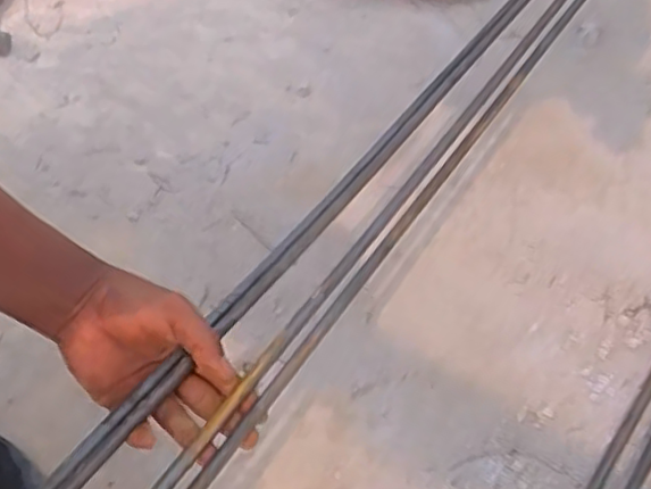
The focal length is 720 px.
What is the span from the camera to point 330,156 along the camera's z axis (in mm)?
804

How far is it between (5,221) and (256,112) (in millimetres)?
451

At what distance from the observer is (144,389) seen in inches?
18.34

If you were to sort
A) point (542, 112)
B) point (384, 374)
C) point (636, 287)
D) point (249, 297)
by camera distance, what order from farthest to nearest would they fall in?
point (542, 112)
point (636, 287)
point (384, 374)
point (249, 297)

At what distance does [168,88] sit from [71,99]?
0.390 feet

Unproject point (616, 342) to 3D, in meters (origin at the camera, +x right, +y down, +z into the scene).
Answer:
(0.269, 0.089, 0.760)

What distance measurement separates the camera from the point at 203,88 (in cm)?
84.7

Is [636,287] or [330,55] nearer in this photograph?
[636,287]

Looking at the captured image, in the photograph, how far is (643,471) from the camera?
68.3cm

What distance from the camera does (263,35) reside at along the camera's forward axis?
0.915m

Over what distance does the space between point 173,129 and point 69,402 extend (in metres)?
0.324

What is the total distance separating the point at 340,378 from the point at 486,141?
37.1cm

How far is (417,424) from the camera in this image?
682mm

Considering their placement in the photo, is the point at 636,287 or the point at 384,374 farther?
the point at 636,287

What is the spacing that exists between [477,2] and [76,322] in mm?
732

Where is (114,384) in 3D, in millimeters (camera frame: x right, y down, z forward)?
(-143, 94, 476)

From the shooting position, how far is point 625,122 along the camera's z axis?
853 millimetres

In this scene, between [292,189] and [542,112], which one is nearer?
[292,189]

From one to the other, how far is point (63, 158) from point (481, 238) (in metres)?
0.461

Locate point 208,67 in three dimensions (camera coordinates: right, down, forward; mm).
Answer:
(-147, -221, 871)

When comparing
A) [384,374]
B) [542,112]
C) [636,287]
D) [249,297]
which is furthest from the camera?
[542,112]

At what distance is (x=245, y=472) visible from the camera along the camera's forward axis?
0.627m

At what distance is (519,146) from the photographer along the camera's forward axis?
89.9 cm
